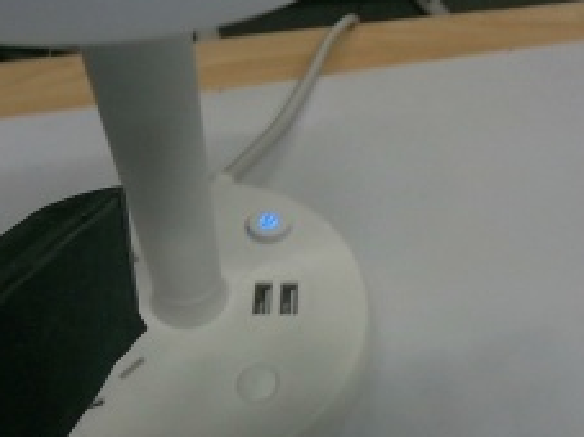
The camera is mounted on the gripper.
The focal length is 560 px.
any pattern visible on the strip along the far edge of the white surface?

Yes, it has a light tan, wood-like look.

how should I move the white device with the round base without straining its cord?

Hold it by the upright post or base and keep slack in the cord instead of pulling on it.

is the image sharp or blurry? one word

Blurry

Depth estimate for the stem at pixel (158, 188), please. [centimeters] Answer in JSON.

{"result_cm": 14.2}

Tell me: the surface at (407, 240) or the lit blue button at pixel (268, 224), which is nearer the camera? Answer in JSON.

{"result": "lit blue button at pixel (268, 224)"}

